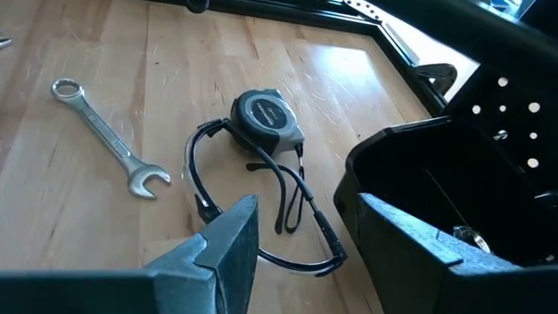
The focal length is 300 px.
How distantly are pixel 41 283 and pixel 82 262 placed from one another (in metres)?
0.18

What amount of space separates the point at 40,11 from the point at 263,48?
0.25 metres

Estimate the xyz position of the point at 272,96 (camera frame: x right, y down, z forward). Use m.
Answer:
(-0.006, -0.058, 0.288)

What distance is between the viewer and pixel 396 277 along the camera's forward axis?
0.08 m

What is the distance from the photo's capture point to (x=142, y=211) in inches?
8.46

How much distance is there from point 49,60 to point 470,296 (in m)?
0.36

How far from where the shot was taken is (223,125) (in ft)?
0.81

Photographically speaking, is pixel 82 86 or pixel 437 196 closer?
pixel 437 196

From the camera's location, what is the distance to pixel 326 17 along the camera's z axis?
0.48m

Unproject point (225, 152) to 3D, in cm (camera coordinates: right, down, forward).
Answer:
(-4.7, -0.4, 26.9)

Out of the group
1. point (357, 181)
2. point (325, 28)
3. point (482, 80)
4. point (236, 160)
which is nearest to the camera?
point (357, 181)

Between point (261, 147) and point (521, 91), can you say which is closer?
point (521, 91)

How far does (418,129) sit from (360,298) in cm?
12.8

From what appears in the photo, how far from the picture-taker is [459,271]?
0.06m

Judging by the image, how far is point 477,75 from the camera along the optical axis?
200mm

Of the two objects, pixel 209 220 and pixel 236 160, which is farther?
pixel 236 160

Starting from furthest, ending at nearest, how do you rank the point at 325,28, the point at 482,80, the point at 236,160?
the point at 325,28
the point at 236,160
the point at 482,80

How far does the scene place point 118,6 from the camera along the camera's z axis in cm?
36.7

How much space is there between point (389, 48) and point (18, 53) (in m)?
0.48

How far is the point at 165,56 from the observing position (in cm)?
33.0

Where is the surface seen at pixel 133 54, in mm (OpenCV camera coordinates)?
(-156, -110, 319)

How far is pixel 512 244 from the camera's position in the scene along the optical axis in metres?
0.20

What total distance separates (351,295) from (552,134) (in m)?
0.17
